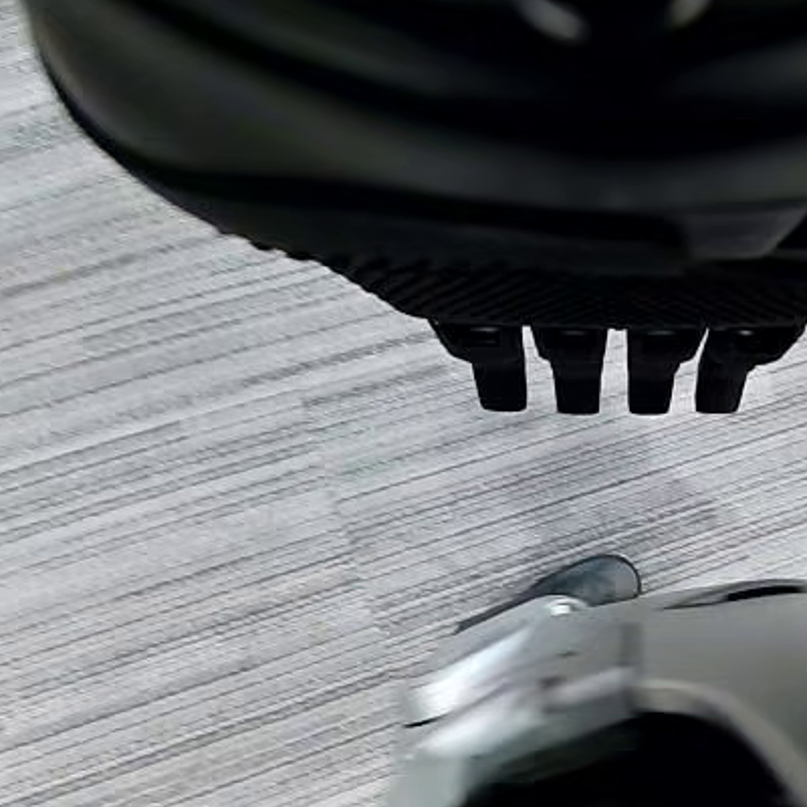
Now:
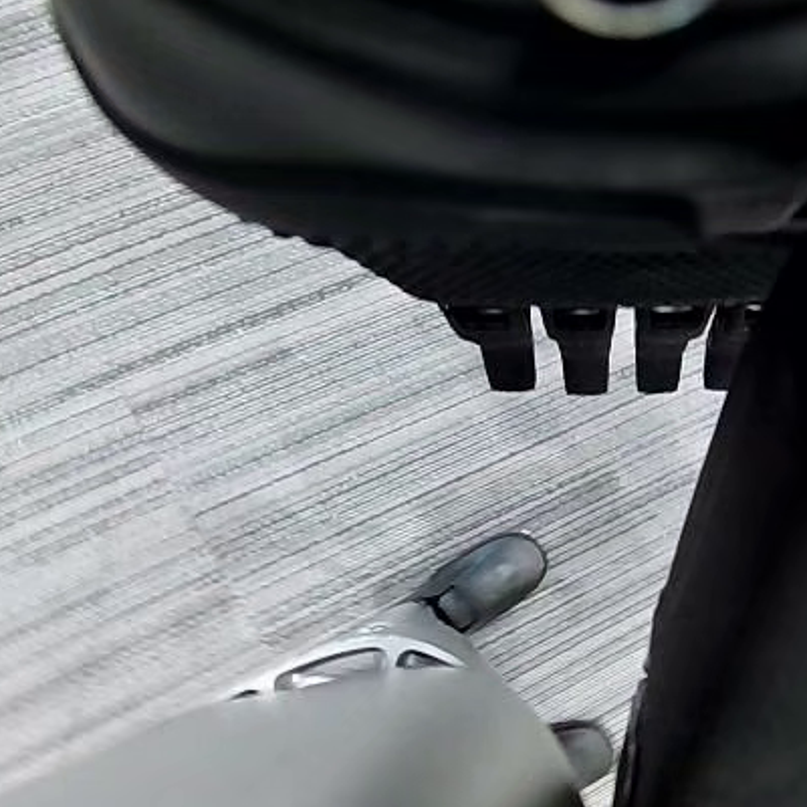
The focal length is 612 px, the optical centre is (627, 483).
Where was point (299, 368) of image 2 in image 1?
[449, 383]
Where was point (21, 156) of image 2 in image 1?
hidden
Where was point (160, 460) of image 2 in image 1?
[318, 449]
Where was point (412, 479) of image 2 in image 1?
[530, 493]
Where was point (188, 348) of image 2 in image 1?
[359, 355]
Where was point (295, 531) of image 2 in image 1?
[421, 527]
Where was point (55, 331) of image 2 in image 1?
[250, 327]
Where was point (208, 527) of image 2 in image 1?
[348, 513]
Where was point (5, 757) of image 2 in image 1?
[129, 701]
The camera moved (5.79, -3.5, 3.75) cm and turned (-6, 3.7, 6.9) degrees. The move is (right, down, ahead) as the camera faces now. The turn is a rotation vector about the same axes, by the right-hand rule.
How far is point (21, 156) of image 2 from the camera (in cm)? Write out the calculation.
Same point in image 1: hidden, so can't triangulate
Estimated depth ≈ 47.9 cm
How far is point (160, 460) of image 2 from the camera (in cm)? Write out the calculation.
Same point in image 1: (318, 449)
Lens distortion: small
Without the rotation = (318, 449) rotated by (6, -3.7, -6.9) degrees = (258, 424)
Disparity in x = 258 − 160 = 98 px
Pixels from centre = 258 − 627 = -369 px
Depth = (focal length × move right − pixels from centre × move ahead) ÷ disparity = (612 × 5.79 − (-369) × 3.75) ÷ 98 = (3543.48 − (-1383.75)) ÷ 98 = 4927.23 ÷ 98 = 50.3 cm
